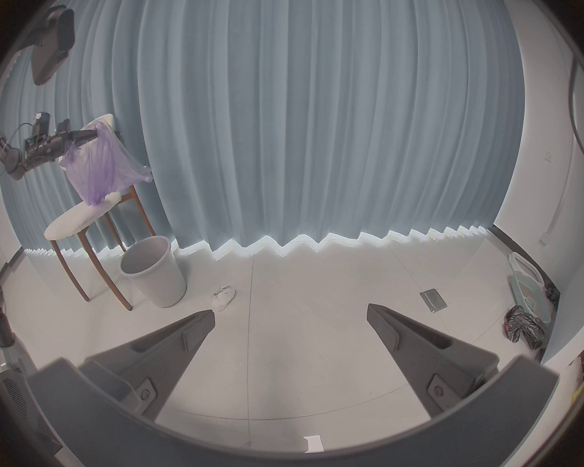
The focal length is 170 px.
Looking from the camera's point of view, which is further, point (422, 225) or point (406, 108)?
point (422, 225)

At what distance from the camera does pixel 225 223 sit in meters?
0.85

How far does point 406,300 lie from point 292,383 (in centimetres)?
55.5

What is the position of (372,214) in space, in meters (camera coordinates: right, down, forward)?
(0.440, -0.102, 0.851)

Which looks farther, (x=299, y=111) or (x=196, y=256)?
(x=196, y=256)

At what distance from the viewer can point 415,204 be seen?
0.82m

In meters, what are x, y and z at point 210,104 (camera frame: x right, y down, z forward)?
(-0.328, -0.514, 0.522)

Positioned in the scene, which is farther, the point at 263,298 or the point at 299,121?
the point at 263,298

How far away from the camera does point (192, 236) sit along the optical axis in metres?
0.87

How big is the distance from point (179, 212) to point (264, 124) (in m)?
0.60

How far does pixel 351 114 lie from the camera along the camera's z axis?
1.853 ft

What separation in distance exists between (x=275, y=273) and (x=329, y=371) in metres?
0.46

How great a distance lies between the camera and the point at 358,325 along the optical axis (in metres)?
0.54

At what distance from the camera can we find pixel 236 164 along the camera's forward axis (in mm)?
621

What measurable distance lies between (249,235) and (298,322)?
47.7 centimetres

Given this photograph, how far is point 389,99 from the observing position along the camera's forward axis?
0.51 m

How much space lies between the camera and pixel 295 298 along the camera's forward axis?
2.136 ft

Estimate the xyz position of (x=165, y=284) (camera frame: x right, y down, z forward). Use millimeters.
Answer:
(-474, 191, 524)

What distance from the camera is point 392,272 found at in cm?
73.1

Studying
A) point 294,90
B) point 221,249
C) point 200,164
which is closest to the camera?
point 294,90

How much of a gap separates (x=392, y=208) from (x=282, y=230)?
600 millimetres

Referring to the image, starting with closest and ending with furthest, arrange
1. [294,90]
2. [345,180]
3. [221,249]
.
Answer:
[294,90] → [345,180] → [221,249]

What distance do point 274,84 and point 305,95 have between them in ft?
0.40
